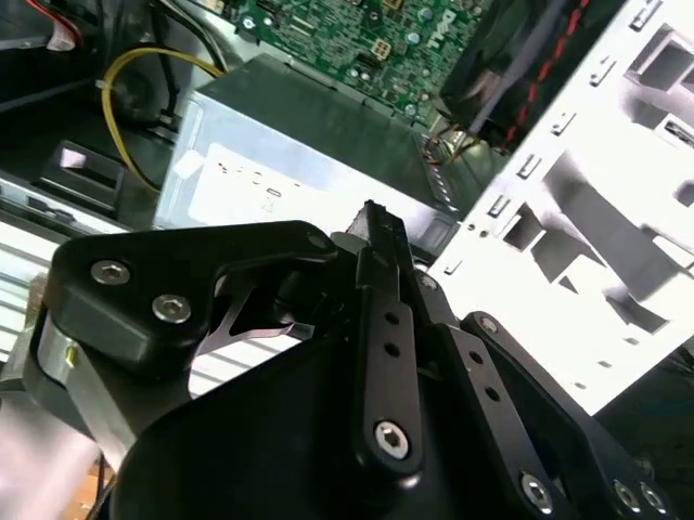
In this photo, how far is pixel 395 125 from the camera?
1.085 ft

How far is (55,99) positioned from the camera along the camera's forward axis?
317mm

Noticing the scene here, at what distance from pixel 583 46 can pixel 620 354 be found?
41.7 centimetres

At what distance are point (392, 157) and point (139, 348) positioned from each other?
0.675 feet

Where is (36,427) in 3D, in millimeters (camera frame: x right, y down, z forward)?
(-288, 160, 396)

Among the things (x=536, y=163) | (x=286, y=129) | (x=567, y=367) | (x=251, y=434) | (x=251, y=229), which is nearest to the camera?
(x=251, y=434)

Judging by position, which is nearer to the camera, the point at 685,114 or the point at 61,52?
the point at 61,52

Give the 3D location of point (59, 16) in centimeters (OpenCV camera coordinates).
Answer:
(-17.0, -14.3, 25.3)

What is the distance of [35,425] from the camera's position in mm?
396

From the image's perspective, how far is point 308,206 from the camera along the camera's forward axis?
0.22m

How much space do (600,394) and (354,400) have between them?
54.7cm

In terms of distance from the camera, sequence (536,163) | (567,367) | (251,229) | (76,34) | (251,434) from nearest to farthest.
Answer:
(251,434)
(251,229)
(536,163)
(76,34)
(567,367)

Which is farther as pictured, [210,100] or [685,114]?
[685,114]

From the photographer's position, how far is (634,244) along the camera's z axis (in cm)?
28.4

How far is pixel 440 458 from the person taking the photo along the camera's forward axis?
75mm

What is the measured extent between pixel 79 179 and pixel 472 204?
0.21m

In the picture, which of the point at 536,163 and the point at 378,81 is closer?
the point at 536,163

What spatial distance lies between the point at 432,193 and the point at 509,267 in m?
0.22

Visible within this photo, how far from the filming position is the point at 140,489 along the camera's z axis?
0.170 feet

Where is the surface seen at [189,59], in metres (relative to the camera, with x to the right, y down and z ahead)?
(-0.105, -0.133, 0.287)

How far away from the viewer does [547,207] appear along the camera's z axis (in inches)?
14.72

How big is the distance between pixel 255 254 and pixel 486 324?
6.8 centimetres

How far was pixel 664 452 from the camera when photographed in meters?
1.85
